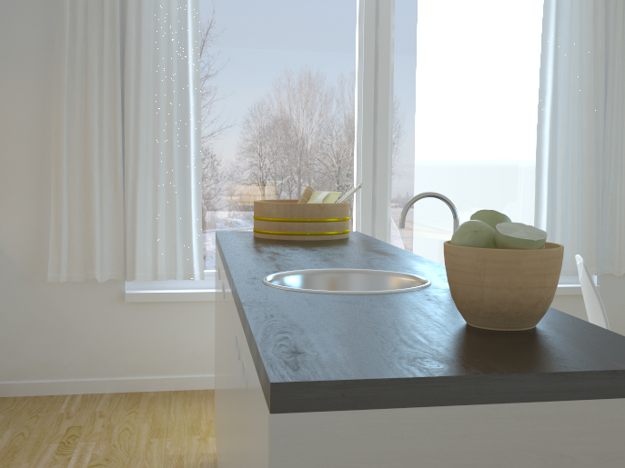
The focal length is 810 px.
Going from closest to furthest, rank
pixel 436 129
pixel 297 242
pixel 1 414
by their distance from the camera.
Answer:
pixel 297 242 → pixel 1 414 → pixel 436 129

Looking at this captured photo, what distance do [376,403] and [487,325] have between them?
38cm

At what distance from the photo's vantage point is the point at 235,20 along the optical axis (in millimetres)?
4414

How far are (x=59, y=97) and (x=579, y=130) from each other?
2853 millimetres

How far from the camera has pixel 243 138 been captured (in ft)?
14.7

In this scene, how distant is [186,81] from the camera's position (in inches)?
167

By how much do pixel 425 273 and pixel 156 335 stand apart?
262 cm

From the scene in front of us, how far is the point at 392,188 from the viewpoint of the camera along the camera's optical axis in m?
4.62

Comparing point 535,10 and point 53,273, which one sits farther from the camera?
point 535,10

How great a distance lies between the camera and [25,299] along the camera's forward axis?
429cm

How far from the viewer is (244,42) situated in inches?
174

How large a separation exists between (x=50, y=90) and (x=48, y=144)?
11.1 inches

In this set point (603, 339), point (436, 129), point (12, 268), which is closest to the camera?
point (603, 339)

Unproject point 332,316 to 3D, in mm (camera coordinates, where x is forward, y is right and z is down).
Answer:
(1458, 37, 149)

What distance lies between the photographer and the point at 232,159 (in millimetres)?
4471

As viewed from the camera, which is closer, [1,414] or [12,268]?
[1,414]

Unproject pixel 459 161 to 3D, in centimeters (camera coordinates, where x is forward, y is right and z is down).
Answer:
(466, 86, -43)

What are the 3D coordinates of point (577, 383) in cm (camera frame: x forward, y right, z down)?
(107, 36, 20)

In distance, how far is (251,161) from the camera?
4489 millimetres

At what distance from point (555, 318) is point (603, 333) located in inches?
5.6

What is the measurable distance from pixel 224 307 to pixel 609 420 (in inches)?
59.8

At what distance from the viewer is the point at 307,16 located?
4.47m

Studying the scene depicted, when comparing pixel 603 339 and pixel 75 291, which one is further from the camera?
pixel 75 291
